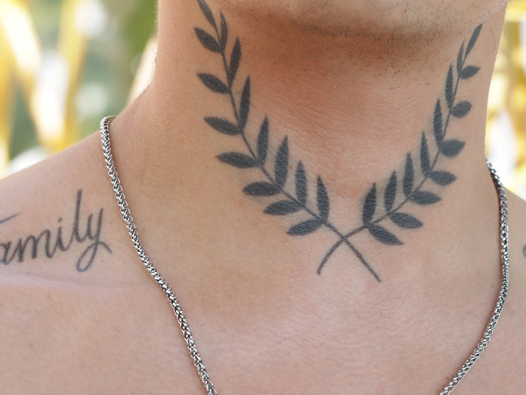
<question>What's the distance to the silver chain necklace at [211, 388] from the camera position? Measure in inches.</question>
<answer>That's 16.6 inches.</answer>
